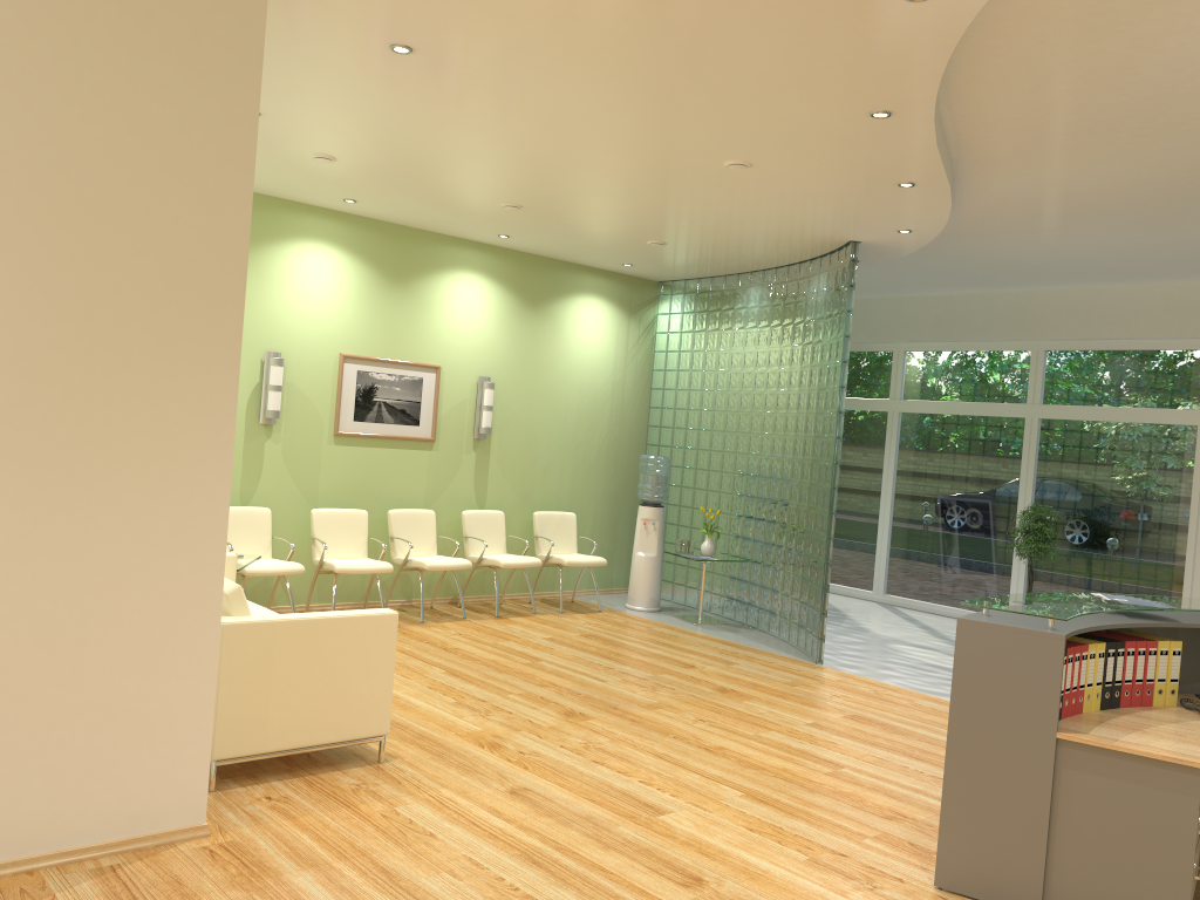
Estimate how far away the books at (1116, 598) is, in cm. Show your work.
Edge pixels: (1094, 595), (1135, 600)
True size ≈ 18.5 cm
Apparent size = √((1135 - 1094)² + (600 - 595)²) = 41 px
Focal length ≈ 1040 px
Depth = focal length × true size / apparent size = 1040 × 18.5 / 41 = 469.3 cm
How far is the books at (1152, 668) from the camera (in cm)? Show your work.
Edge pixels: (1154, 636), (1147, 706)
True size ≈ 31.2 cm
Apparent size = √((1154 - 1147)² + (706 - 636)²) = 70 px
Depth = focal length × true size / apparent size = 1040 × 31.2 / 70 = 463.5 cm
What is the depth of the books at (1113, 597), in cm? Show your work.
Edge pixels: (1090, 594), (1132, 599)
True size ≈ 18.8 cm
Apparent size = √((1132 - 1090)² + (599 - 594)²) = 42 px
Depth = focal length × true size / apparent size = 1040 × 18.8 / 42 = 465.5 cm
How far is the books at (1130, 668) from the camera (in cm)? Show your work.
Edge pixels: (1120, 631), (1126, 707)
True size ≈ 32.9 cm
Apparent size = √((1126 - 1120)² + (707 - 631)²) = 76 px
Depth = focal length × true size / apparent size = 1040 × 32.9 / 76 = 450.2 cm
